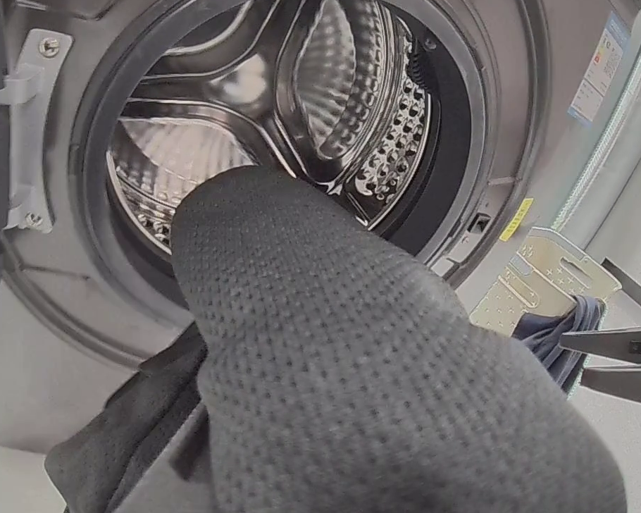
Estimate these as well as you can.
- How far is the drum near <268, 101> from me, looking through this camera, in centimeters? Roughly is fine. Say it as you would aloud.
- Forty-eight centimetres
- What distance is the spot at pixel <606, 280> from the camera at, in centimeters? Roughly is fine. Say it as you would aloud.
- Eighty-four centimetres
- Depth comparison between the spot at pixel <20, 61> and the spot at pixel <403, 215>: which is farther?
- The spot at pixel <403, 215>
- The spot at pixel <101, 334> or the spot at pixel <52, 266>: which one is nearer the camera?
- The spot at pixel <52, 266>
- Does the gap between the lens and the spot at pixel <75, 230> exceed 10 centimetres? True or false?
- True
